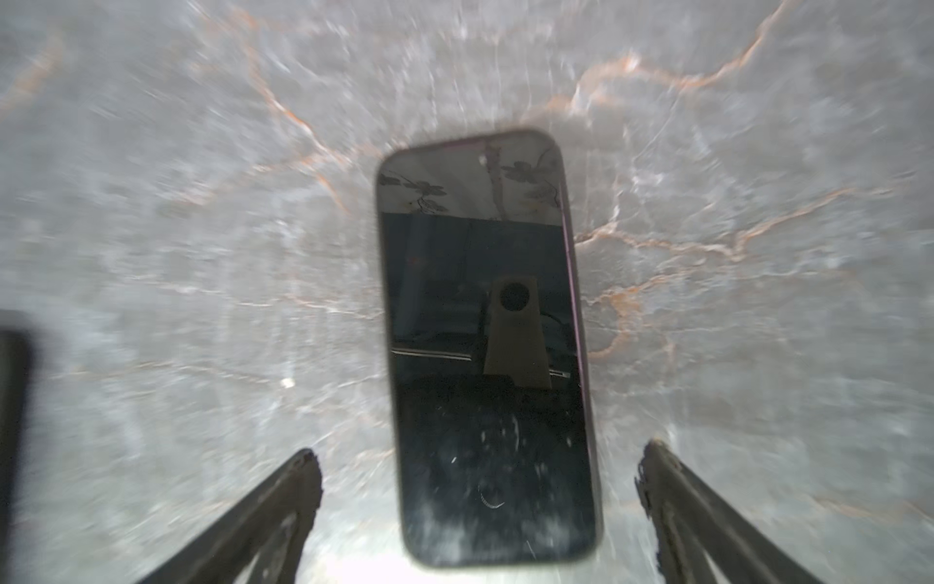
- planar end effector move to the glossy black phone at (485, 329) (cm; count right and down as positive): (0.4, -1.5)
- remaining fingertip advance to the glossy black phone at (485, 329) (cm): 4.4
